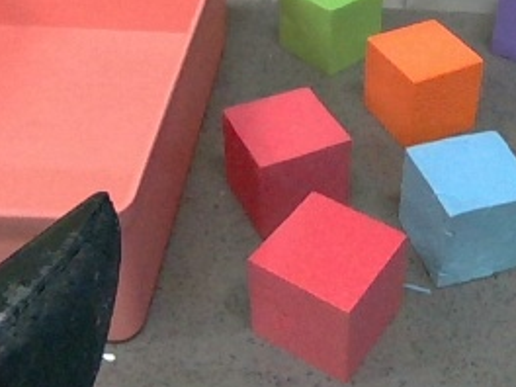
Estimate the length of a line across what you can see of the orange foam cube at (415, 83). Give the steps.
Real span ≈ 8.9 cm
Opposite edges: (366, 96), (482, 67)
Apparent span = √((482 − 366)² + (96 − 67)²) = 120 px
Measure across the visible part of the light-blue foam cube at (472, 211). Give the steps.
Real span ≈ 8.2 cm
Opposite edges: (455, 138), (487, 275)
Apparent span = √((487 − 455)² + (275 − 138)²) = 141 px
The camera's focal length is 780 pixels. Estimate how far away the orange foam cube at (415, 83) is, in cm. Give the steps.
Depth = focal length × real span ÷ apparent span = 780 × 8.9 ÷ 120 = 57.9 cm
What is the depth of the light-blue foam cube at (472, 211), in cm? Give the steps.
Depth = focal length × real span ÷ apparent span = 780 × 8.2 ÷ 141 = 45.4 cm
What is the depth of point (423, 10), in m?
0.73
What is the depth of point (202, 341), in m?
0.41
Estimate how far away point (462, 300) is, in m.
0.45
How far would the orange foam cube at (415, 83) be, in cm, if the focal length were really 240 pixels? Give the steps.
Depth = focal length × real span ÷ apparent span = 240 × 8.9 ÷ 120 = 17.8 cm
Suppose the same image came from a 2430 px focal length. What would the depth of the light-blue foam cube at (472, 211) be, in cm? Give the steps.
Depth = focal length × real span ÷ apparent span = 2430 × 8.2 ÷ 141 = 141.3 cm
